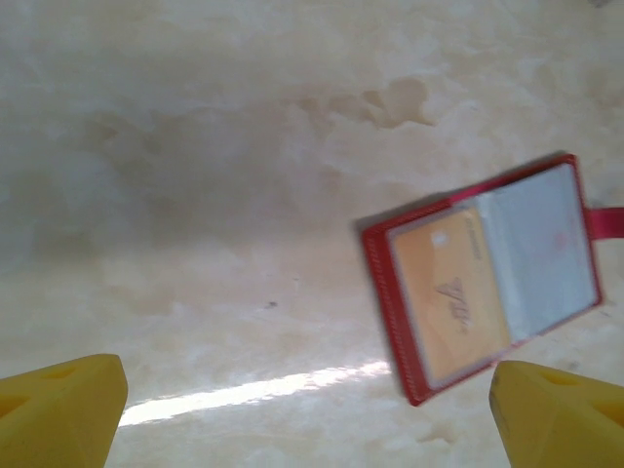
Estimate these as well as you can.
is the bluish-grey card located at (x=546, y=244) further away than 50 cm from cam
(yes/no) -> No.
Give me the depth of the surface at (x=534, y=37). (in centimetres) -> 23.5
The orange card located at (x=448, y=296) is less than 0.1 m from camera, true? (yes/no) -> No.
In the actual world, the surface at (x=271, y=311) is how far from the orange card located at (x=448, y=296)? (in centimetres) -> 9.9
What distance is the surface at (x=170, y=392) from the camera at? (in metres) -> 0.178
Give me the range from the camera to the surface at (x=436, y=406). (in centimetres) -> 22.3
